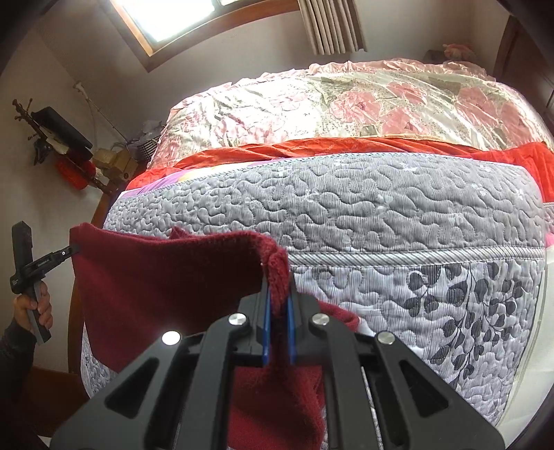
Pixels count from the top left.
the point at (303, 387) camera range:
0.11 metres
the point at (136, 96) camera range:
1.48 metres
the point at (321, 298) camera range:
0.23 metres
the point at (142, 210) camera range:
0.43 metres
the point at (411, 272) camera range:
0.19 metres
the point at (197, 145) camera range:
0.84 metres
